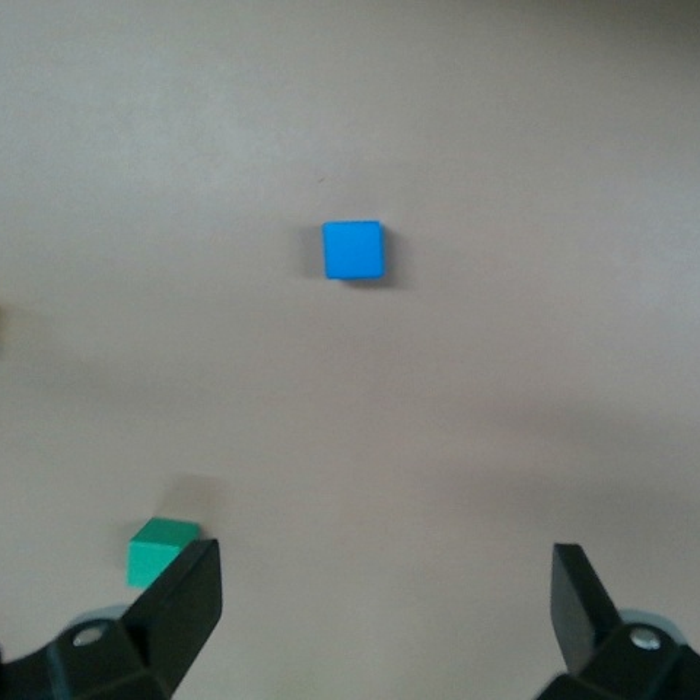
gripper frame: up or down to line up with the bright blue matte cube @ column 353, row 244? It's up.
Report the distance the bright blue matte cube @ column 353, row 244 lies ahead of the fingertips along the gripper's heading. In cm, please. Roughly 34.4 centimeters.
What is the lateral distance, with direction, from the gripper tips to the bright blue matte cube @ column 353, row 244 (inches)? That's 2.0 inches to the left.
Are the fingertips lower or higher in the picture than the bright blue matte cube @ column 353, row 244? In the picture, the fingertips appear lower than the bright blue matte cube @ column 353, row 244.
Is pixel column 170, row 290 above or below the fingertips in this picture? Pixel column 170, row 290 appears above the fingertips in the picture.
